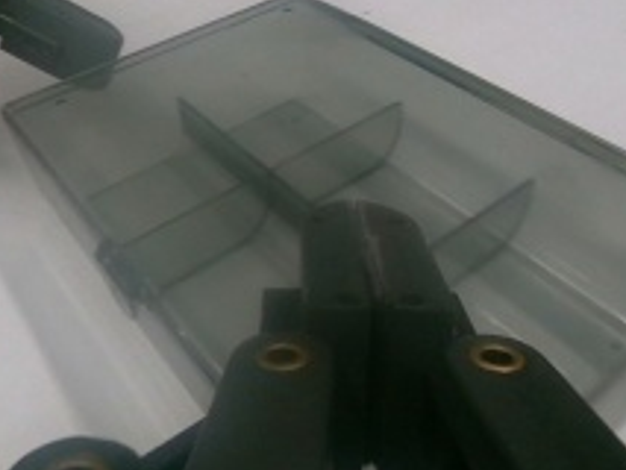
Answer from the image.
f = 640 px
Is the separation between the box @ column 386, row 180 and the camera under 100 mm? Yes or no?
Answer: No
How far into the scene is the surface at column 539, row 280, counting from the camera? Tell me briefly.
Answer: Close to 202 mm.
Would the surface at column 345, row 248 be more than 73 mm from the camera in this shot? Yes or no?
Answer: Yes
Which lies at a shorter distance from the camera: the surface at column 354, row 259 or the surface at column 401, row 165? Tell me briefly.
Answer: The surface at column 354, row 259.
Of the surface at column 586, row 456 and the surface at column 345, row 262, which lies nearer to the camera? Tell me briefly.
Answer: Should be the surface at column 586, row 456.
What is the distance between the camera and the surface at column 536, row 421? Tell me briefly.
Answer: 60 mm from the camera.
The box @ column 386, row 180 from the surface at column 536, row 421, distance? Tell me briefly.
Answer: About 179 mm, straight-line.
